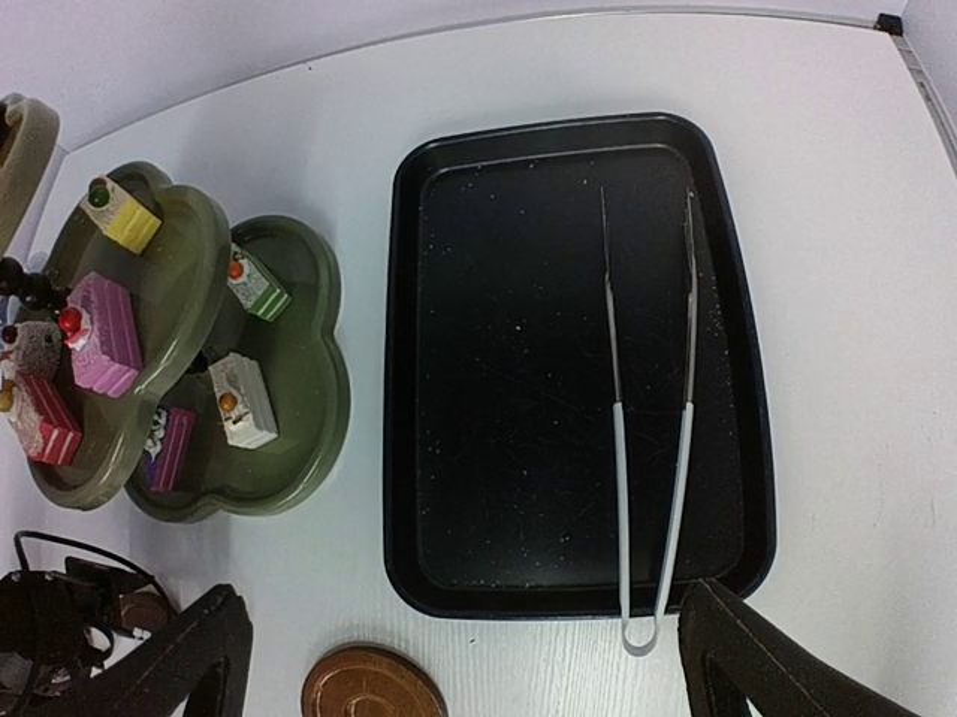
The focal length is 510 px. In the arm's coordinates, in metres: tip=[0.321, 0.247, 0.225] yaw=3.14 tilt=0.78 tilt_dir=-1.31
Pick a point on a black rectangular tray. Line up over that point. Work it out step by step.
Black rectangular tray: pixel (509, 375)
Where the gripper would land: (556, 541)
Offset right in the image ≈ -0.026 m
Offset up in the image ≈ 0.109 m
Image right, in the arm's axes = (cos(yaw), sin(yaw)) = (cos(3.14), sin(3.14)) = (-1.000, 0.002)
Image up, in the arm's axes = (-sin(yaw), cos(yaw)) = (-0.002, -1.000)
Move = offset right × image right + offset up × image up = -0.026 × (-1.000, 0.002) + 0.109 × (-0.002, -1.000) = (0.026, -0.109) m
Target = tip + move = (0.321, 0.247) + (0.026, -0.109) = (0.347, 0.138) m
Distance to move = √(0.026² + (-0.109)²) = 0.112 m
Already lined up (within 0.02 m)? 0.112 ≥ 0.02, so no
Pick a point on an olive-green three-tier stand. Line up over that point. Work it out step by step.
Olive-green three-tier stand: pixel (284, 375)
Where the gripper would land: (556, 541)
Offset right in the image ≈ -0.198 m
Offset up in the image ≈ 0.122 m
Image right, in the arm's axes = (cos(yaw), sin(yaw)) = (cos(3.14), sin(3.14)) = (-1.000, 0.002)
Image up, in the arm's axes = (-sin(yaw), cos(yaw)) = (-0.002, -1.000)
Move = offset right × image right + offset up × image up = -0.198 × (-1.000, 0.002) + 0.122 × (-0.002, -1.000) = (0.198, -0.122) m
Target = tip + move = (0.321, 0.247) + (0.198, -0.122) = (0.519, 0.125) m
Distance to move = √(0.198² + (-0.122)²) = 0.233 m
Already lined up (within 0.02 m)? 0.233 ≥ 0.02, so no
